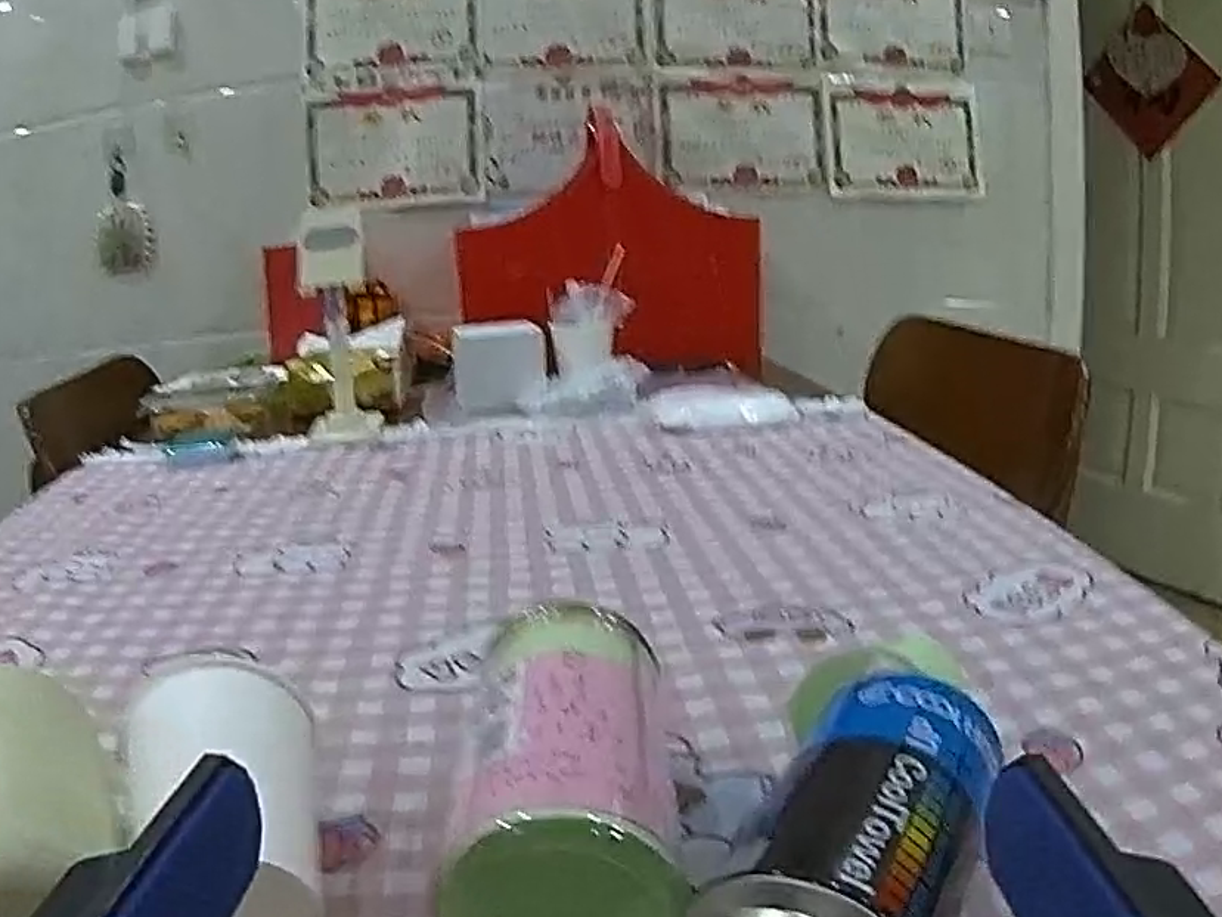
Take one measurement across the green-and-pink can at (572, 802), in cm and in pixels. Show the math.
Real span ≈ 5.9 cm
Endpoints: (459, 779), (678, 824)
Span in pixels = sqrt((678 - 459)^2 + (824 - 779)^2) = 224 px
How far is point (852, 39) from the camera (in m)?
1.291
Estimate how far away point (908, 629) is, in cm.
44.3
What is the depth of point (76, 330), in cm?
128.2
